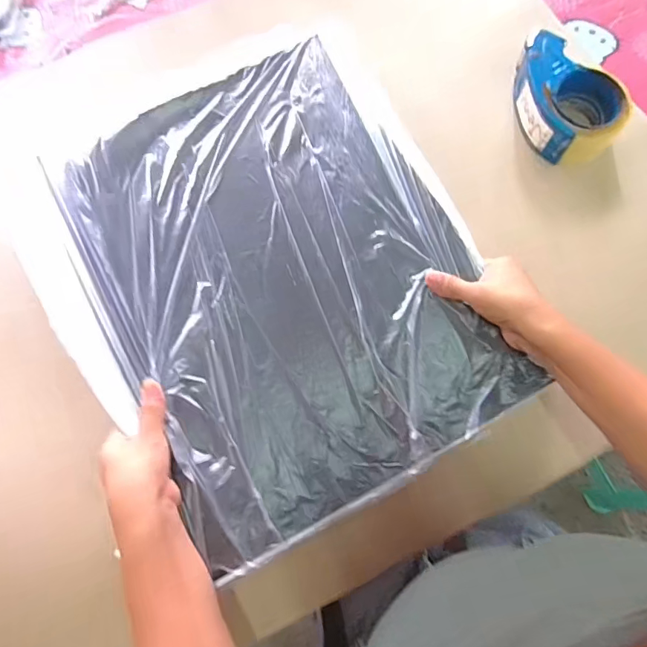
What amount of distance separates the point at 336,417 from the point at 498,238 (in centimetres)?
30.8

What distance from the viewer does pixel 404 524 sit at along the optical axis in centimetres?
47.3

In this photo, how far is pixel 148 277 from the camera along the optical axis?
470 mm

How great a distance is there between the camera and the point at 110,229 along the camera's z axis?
0.487m

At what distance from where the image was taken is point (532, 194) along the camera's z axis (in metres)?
0.504

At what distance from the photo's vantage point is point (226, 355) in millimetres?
441

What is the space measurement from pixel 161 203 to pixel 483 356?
1.264ft

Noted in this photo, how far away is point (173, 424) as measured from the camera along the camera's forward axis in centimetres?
41.6

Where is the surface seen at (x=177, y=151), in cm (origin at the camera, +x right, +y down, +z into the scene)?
(-17.2, -20.5, 51.3)

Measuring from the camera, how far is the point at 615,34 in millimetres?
570

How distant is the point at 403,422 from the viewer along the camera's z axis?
0.404 metres

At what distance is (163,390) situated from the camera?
1.404ft

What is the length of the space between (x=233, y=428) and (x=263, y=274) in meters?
0.159

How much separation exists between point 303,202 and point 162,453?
0.948 ft

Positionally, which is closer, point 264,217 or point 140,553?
point 140,553

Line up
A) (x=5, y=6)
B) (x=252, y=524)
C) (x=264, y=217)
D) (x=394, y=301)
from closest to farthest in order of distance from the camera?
(x=252, y=524)
(x=394, y=301)
(x=264, y=217)
(x=5, y=6)

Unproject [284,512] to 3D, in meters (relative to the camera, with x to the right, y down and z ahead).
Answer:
(-0.033, 0.164, 0.395)

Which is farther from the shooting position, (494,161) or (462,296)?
(494,161)

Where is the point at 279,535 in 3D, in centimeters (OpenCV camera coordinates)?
(-3.7, 18.1, 38.8)

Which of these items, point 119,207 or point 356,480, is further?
point 119,207

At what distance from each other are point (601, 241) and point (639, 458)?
273 millimetres

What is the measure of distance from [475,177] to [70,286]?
0.475m

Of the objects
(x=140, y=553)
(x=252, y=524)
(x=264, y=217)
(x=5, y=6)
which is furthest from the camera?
(x=5, y=6)
